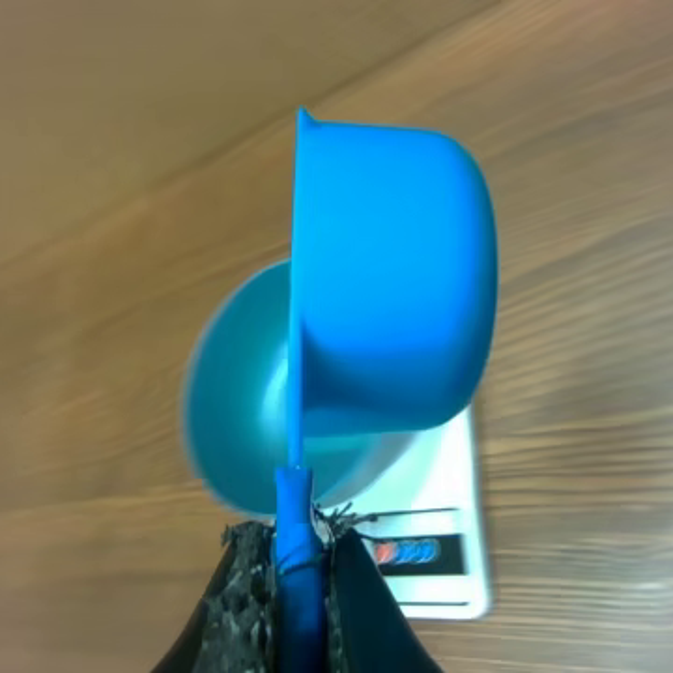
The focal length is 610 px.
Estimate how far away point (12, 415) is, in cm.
74.8
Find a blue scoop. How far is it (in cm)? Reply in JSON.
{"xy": [393, 225], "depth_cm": 10.6}
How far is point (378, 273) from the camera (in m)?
0.103
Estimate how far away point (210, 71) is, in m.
0.592
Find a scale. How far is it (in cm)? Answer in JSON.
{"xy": [427, 548], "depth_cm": 37.3}
